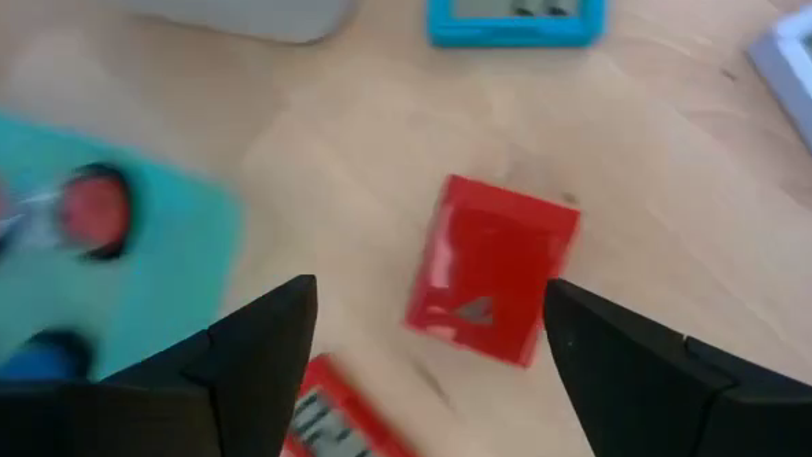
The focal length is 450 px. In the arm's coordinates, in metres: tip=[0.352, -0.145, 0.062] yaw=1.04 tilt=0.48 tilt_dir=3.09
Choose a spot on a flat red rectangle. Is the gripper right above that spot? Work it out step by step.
Flat red rectangle: at (495, 269)
Spot straight below the gripper: (446, 283)
Offset right in the image ≈ 0.016 m
Offset up in the image ≈ 0.005 m
Image right, in the arm's axes = (cos(yaw), sin(yaw)) = (cos(1.04), sin(1.04)) = (0.506, 0.862)
Image up, in the arm's axes = (-sin(yaw), cos(yaw)) = (-0.862, 0.506)
Move = offset right × image right + offset up × image up = 0.016 × (0.506, 0.862) + 0.005 × (-0.862, 0.506) = (0.004, 0.016) m
Target = tip + move = (0.352, -0.145) + (0.004, 0.016) = (0.356, -0.129) m
Distance to move = √(0.004² + 0.016²) = 0.016 m
Lined up (within 0.02 m)? 0.016 < 0.02, so yes
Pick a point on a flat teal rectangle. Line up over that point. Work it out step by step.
Flat teal rectangle: at (180, 249)
Spot straight below the gripper: (446, 283)
Offset right in the image ≈ -0.123 m
Offset up in the image ≈ 0.012 m
Image right, in the arm's axes = (cos(yaw), sin(yaw)) = (cos(1.04), sin(1.04)) = (0.506, 0.862)
Image up, in the arm's axes = (-sin(yaw), cos(yaw)) = (-0.862, 0.506)
Move = offset right × image right + offset up × image up = -0.123 × (0.506, 0.862) + 0.012 × (-0.862, 0.506) = (-0.073, -0.100) m
Target = tip + move = (0.352, -0.145) + (-0.073, -0.100) = (0.279, -0.245) m
Distance to move = √((-0.073)² + (-0.100)²) = 0.124 m
Lined up already (within 0.02 m)? 0.124 ≥ 0.02, so no
